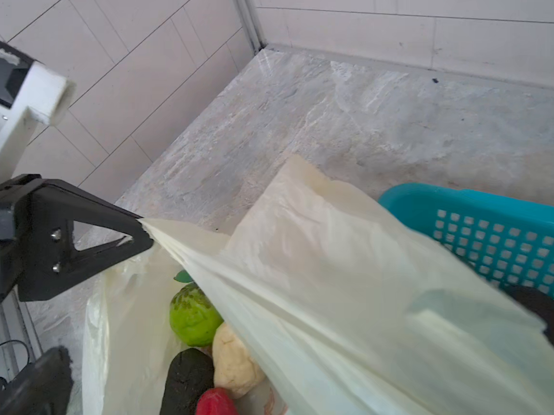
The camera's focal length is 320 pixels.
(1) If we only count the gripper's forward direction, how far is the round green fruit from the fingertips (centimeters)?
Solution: 17.3
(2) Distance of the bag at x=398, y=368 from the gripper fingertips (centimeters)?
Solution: 4.5
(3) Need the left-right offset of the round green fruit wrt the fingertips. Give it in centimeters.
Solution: left 3.9
